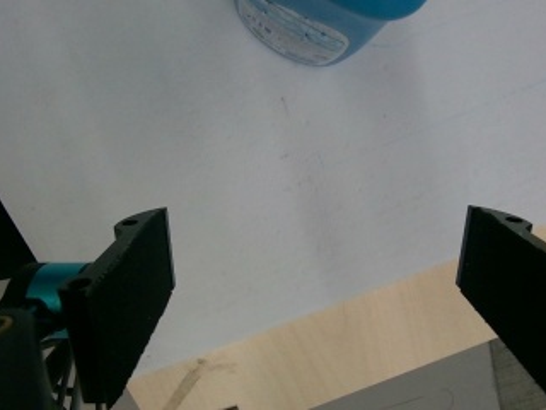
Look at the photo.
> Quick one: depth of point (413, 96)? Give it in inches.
It's 12 in away.
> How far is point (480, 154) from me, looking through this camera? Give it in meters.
Around 0.31 m.
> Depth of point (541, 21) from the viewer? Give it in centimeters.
Roughly 29 cm from the viewpoint.
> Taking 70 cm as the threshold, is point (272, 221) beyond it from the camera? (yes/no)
no
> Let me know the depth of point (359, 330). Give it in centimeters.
Around 37 cm.
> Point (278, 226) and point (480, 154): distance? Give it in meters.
Just about 0.18 m.
